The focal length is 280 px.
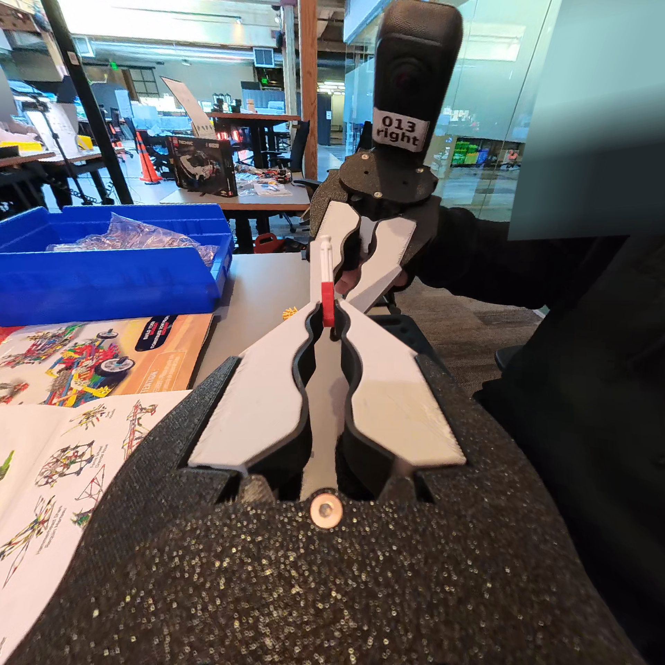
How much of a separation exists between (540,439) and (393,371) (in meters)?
0.268

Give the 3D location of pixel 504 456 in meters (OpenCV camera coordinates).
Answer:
(0.040, 0.029, 0.064)

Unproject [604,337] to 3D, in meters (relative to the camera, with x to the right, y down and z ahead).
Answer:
(0.242, 0.004, 0.248)

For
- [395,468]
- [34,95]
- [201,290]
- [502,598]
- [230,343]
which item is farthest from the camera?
[34,95]

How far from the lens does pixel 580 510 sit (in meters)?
0.220

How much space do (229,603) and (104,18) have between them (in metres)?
8.105

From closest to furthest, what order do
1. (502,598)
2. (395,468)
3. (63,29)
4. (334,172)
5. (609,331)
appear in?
(502,598), (395,468), (334,172), (609,331), (63,29)

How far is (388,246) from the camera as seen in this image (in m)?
0.187

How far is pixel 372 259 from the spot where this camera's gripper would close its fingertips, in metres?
0.052

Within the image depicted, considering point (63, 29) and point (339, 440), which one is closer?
point (339, 440)

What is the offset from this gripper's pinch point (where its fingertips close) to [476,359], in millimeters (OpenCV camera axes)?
(778, 163, 1360)

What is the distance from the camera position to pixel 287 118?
2152 millimetres

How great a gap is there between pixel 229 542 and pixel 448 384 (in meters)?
0.067

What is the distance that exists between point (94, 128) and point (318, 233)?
1.433m

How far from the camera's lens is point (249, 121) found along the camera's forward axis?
89.63 inches

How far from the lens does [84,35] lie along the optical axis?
4833 mm

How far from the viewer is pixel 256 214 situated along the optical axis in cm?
152.8

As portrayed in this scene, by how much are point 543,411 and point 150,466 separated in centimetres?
33.2

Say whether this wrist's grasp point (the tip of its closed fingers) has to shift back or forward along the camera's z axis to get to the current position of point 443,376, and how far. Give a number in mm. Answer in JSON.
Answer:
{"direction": "back", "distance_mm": 65}

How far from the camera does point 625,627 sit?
200 mm

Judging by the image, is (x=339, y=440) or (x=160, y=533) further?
(x=339, y=440)

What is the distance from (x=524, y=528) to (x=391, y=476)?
0.086 ft

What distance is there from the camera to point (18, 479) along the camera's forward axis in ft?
0.670

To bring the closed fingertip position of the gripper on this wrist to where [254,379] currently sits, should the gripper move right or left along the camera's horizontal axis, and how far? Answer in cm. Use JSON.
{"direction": "left", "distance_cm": 2.4}

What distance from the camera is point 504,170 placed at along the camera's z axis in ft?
12.411

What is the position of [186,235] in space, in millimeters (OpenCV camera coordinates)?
(-247, -164, 470)

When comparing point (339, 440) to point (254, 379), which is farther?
point (339, 440)
